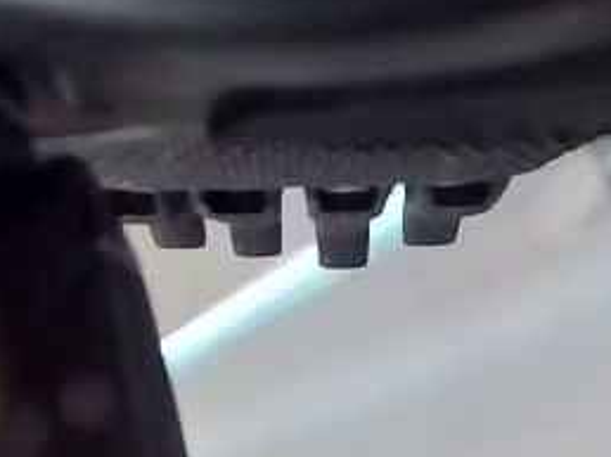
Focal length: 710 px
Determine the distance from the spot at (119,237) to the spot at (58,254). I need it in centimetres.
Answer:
1.0 centimetres
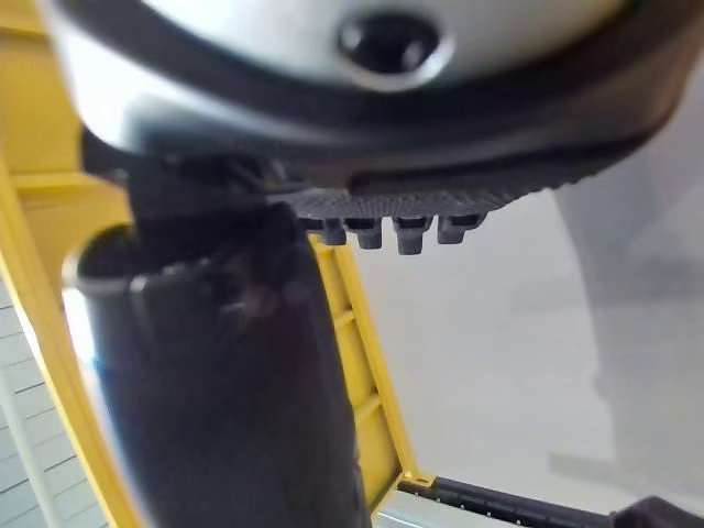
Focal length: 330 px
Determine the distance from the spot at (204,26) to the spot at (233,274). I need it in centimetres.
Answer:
4.1 centimetres
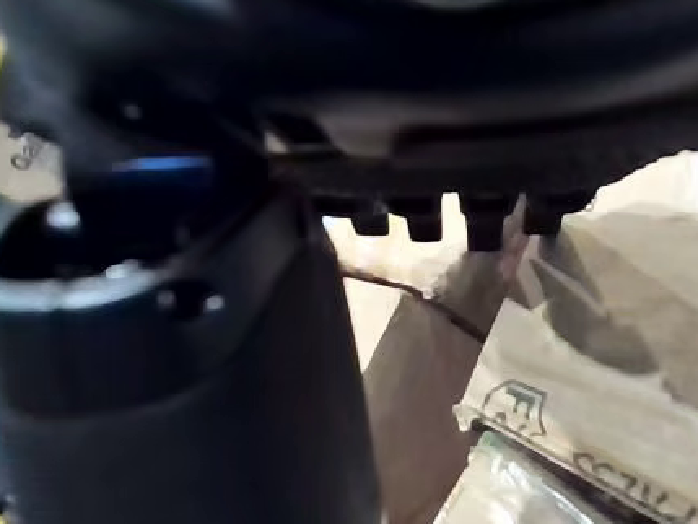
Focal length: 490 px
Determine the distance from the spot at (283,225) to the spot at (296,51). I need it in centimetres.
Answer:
1.9 centimetres
